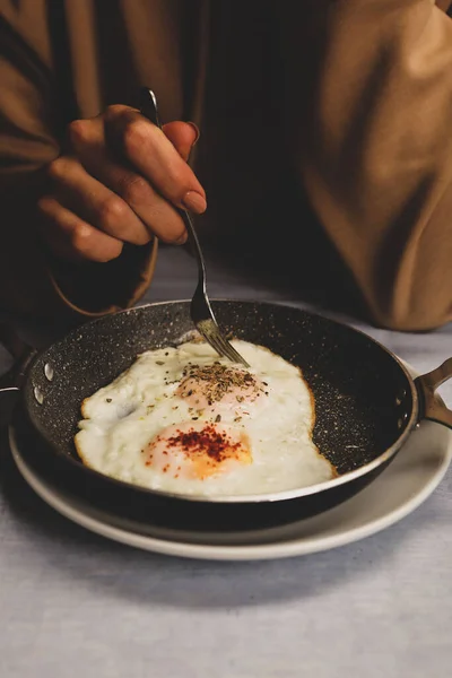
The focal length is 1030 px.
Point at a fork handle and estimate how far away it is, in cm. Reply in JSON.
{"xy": [185, 216], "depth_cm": 55.6}
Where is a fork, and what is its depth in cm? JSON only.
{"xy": [199, 295], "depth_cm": 56.9}
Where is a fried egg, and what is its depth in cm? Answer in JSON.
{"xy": [203, 424], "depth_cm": 50.7}
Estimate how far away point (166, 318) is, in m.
0.592
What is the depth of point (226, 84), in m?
0.749
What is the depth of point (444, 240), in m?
0.646
